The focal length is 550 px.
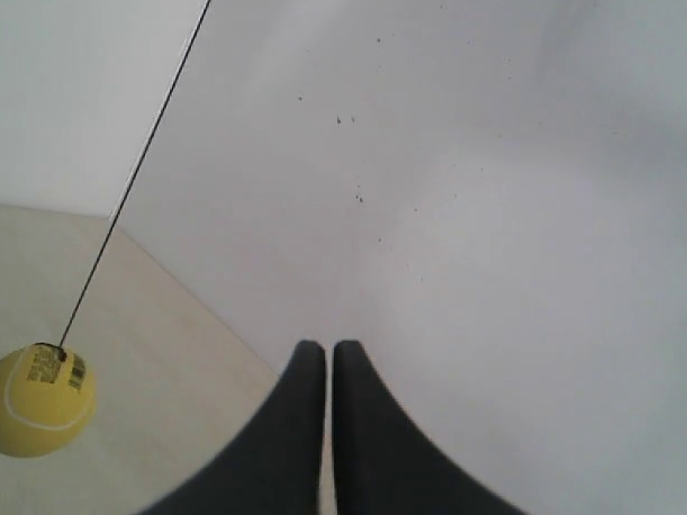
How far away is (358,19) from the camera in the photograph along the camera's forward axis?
2.781ft

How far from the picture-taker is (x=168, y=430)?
0.666 m

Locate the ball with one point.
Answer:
(35,397)

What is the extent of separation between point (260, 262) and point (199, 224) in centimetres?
15.9

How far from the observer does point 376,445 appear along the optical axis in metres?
0.077

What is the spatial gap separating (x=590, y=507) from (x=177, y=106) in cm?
91.1

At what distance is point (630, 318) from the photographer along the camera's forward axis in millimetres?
659

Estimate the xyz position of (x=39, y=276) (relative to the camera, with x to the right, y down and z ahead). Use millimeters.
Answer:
(-463, 28, 852)

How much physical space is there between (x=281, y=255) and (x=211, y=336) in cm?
18.0

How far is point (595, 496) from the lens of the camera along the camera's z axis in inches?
26.43

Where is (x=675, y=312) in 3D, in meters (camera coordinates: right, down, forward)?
(0.373, 0.061, 0.636)

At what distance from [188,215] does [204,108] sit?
198 millimetres

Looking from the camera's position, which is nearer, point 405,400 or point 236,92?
point 405,400

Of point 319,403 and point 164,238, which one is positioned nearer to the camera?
point 319,403

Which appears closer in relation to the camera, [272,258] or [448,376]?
[448,376]

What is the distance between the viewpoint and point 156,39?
37.51 inches

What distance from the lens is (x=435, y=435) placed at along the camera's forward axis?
2.522ft

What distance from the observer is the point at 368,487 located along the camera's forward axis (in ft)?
0.219
